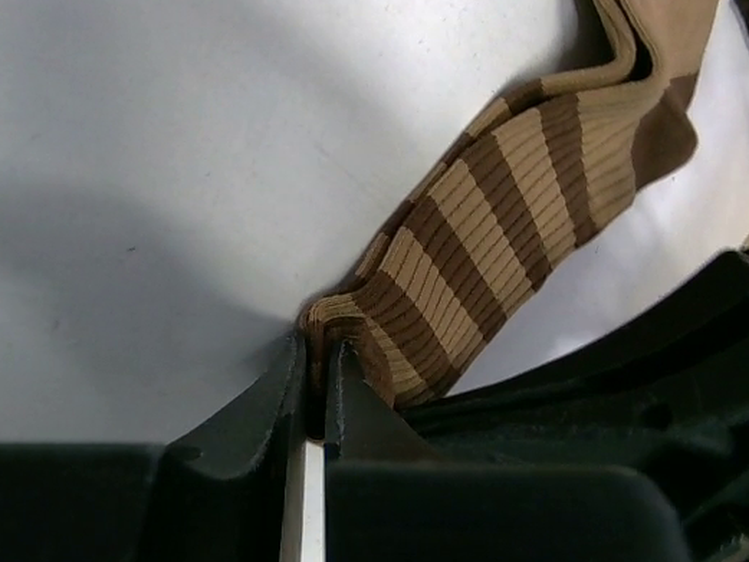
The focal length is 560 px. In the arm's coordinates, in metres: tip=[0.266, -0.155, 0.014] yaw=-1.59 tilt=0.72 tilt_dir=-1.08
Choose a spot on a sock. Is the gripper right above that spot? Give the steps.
Sock: pixel (554, 158)
Where the gripper would land: (305, 335)
Gap right in the picture ≈ 0.085 m
Gap up in the picture ≈ 0.036 m
Picture right, in the arm's axes = (cos(yaw), sin(yaw)) = (cos(-1.59), sin(-1.59)) = (-0.019, -1.000)
Picture up, in the arm's axes = (-sin(yaw), cos(yaw)) = (1.000, -0.019)
Move = gap right × picture right + gap up × picture up = 0.085 × (-0.019, -1.000) + 0.036 × (1.000, -0.019) = (0.034, -0.086) m
New position = tip + move = (0.266, -0.155) + (0.034, -0.086) = (0.300, -0.241) m
Length of the move = √(0.034² + (-0.086)²) = 0.092 m
Lined up (within 0.02 m)? 0.092 ≥ 0.02, so no
